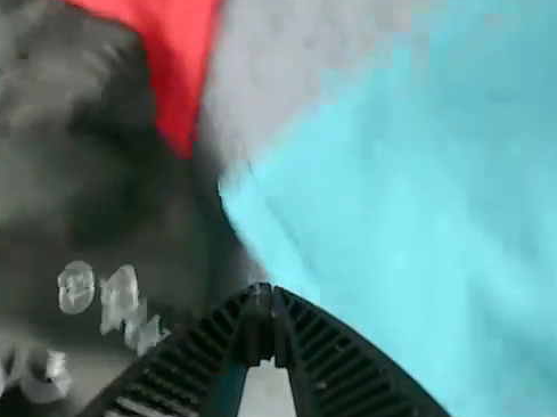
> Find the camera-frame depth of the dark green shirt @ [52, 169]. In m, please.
0.188
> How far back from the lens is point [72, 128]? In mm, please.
196
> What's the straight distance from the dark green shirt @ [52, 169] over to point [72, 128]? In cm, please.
1.8
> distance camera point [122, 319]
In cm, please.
19.0
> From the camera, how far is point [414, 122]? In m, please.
0.217
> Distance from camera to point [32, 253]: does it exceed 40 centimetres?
No.
